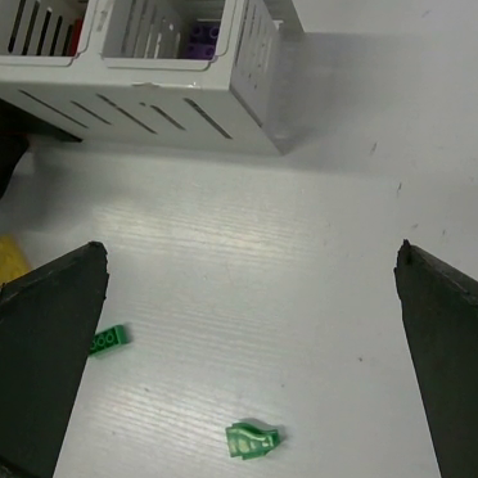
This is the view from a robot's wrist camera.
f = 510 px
[INFO] left/right shift for the end white bin at 183,3: left 6 cm
[INFO] viewer distance to the end white bin at 183,3: 37 cm
